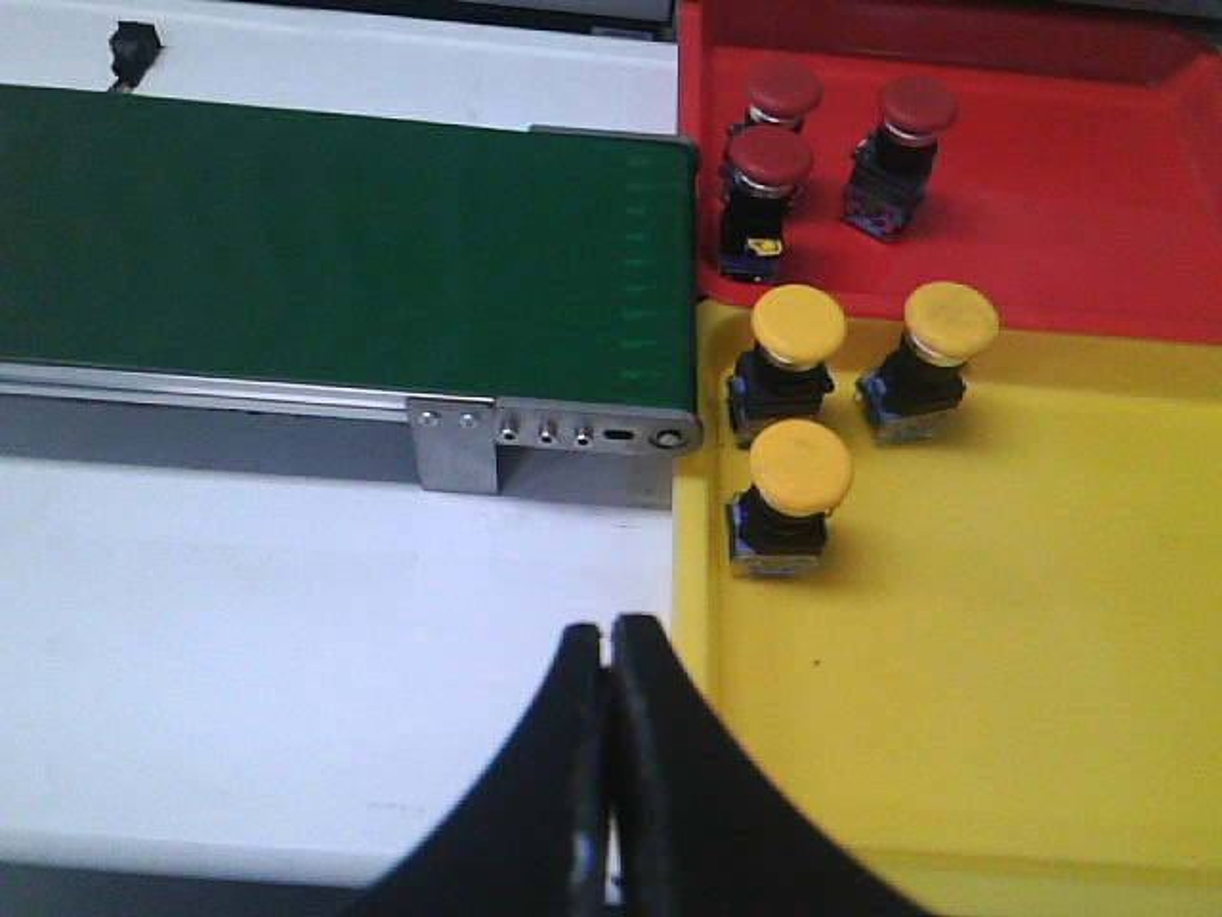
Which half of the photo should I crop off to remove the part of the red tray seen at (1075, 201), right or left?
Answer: Right
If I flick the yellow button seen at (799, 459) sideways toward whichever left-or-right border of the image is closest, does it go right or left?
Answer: Right
